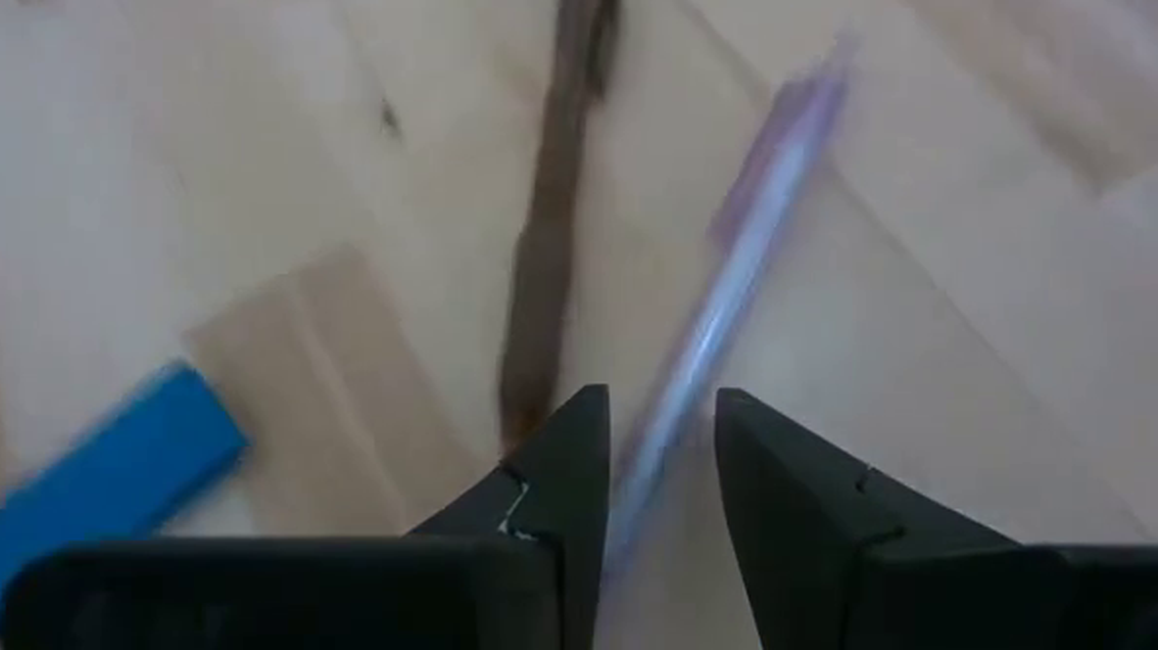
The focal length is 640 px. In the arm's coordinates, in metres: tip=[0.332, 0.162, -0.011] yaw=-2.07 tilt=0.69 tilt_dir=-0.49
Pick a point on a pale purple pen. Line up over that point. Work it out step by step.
Pale purple pen: pixel (729, 308)
Spot straight below the gripper: (662, 418)
Error right in the image ~ 0.014 m
Error up in the image ~ 0.021 m
Image right, in the arm's axes = (cos(yaw), sin(yaw)) = (cos(-2.07), sin(-2.07)) = (-0.479, -0.878)
Image up, in the arm's axes = (-sin(yaw), cos(yaw)) = (0.878, -0.479)
Move = error right * image right + error up * image up = 0.014 * (-0.479, -0.878) + 0.021 * (0.878, -0.479) = (0.012, -0.022) m
New position = tip + move = (0.332, 0.162) + (0.012, -0.022) = (0.344, 0.140) m
Length of the move = sqrt(0.012**2 + (-0.022)**2) = 0.025 m
Already lined up (within 0.02 m)? 0.025 >= 0.02, so no
